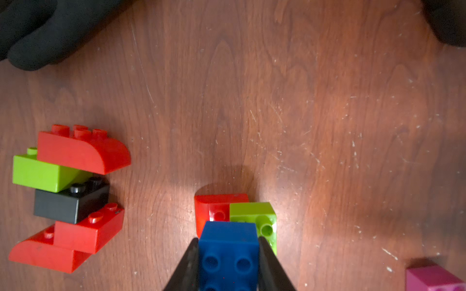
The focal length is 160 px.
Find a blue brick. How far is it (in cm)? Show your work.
Location: (228, 241)
Opposite edges: (199, 256), (258, 256)
Span in the image = 258 - 199 = 59 px
Actual span ≈ 2.8 cm
Distance from the camera = focal length * actual span / span in the image = 160 * 2.8 / 59 = 7.6 cm
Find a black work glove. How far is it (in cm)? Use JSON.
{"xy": [44, 27], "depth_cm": 11.4}
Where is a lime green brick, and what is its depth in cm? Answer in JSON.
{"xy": [36, 174], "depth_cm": 11.6}
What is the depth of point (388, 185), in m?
0.150
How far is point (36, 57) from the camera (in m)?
0.119
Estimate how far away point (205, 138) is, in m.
0.146
